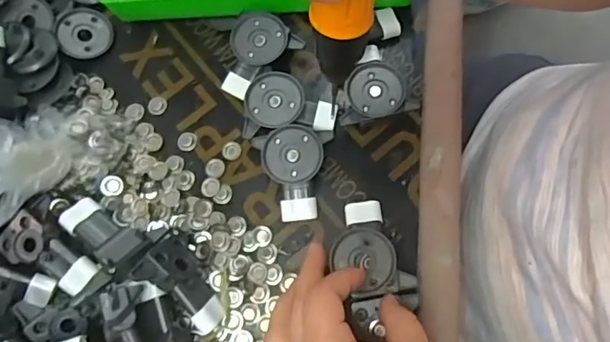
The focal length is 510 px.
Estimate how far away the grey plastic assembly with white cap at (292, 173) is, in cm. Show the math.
Edges: (292, 124), (292, 223)
True size ≈ 7.2 cm
Size in pixels = 223 - 124 = 99 px
Depth = focal length · true size / size in pixels = 510 · 7.2 / 99 = 37.1 cm
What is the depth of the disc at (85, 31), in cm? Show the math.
Edges: (56, 35), (115, 35)
True size ≈ 4.7 cm
Size in pixels = 115 - 56 = 59 px
Depth = focal length · true size / size in pixels = 510 · 4.7 / 59 = 40.6 cm
